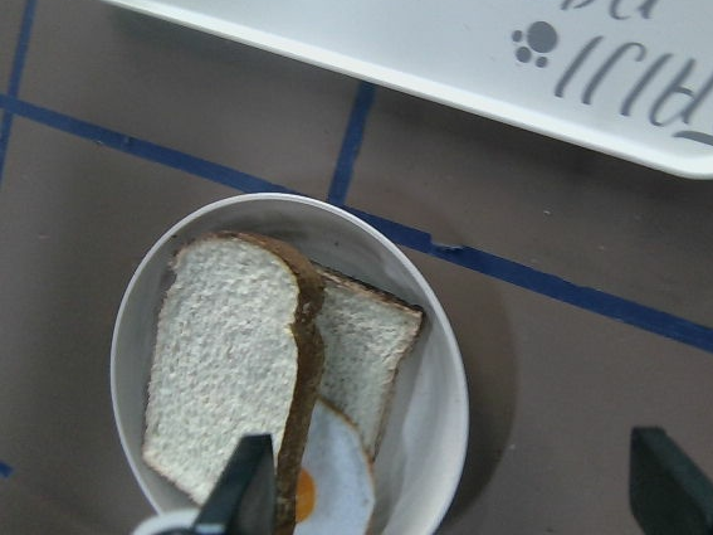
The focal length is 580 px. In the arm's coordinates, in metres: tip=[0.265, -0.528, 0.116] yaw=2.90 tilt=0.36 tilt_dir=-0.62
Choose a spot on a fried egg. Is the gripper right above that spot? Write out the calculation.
Fried egg: at (336, 484)
Spot straight below the gripper: (516, 359)
Error right in the picture ≈ -0.084 m
Error up in the picture ≈ -0.059 m
Picture right, in the arm's axes = (cos(yaw), sin(yaw)) = (cos(2.90), sin(2.90)) = (-0.971, 0.239)
Picture up, in the arm's axes = (-sin(yaw), cos(yaw)) = (-0.239, -0.971)
Move = error right × picture right + error up × picture up = -0.084 × (-0.971, 0.239) + (-0.059) × (-0.239, -0.971) = (0.096, 0.037) m
Target = tip + move = (0.265, -0.528) + (0.096, 0.037) = (0.361, -0.491) m
Distance to move = √(0.096² + 0.037²) = 0.103 m
Lined up (within 0.02 m)? 0.103 ≥ 0.02, so no
